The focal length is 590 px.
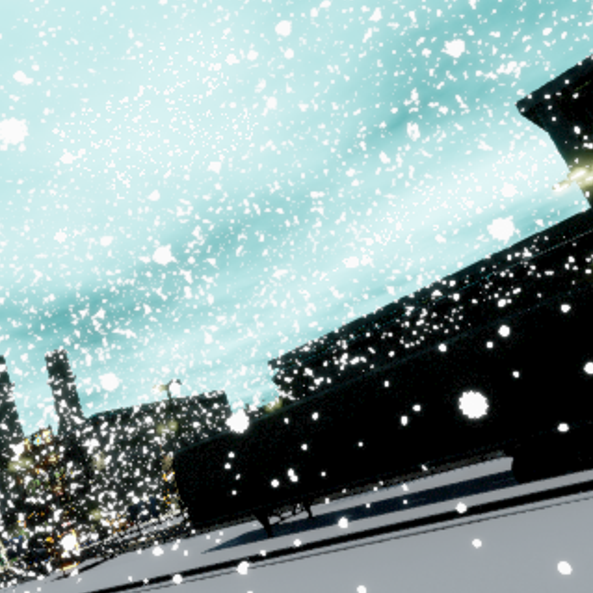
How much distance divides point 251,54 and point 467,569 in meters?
9.13

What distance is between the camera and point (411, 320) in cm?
4748

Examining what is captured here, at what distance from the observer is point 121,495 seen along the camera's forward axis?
247ft

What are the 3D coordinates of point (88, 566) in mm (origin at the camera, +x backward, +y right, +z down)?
(-33831, -12294, 15585)

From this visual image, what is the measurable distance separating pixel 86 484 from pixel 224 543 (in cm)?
6171

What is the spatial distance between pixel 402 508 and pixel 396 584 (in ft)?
21.4

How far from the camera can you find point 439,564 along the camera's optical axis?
11071 mm

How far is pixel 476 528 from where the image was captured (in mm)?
12955

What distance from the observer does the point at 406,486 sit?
2193cm

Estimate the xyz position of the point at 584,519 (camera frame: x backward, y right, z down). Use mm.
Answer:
(-11069, 4806, 3795)

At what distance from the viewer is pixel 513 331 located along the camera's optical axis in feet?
48.4

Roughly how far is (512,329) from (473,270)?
3157 centimetres

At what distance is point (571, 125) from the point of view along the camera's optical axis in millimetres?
32931

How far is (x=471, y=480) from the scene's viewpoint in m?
18.1

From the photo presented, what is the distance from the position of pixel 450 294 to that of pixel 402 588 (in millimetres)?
37026

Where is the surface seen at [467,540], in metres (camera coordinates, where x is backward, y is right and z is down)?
(-12.23, 3.18, 4.69)

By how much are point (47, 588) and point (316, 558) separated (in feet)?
62.6

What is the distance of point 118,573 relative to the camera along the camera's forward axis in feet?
78.8
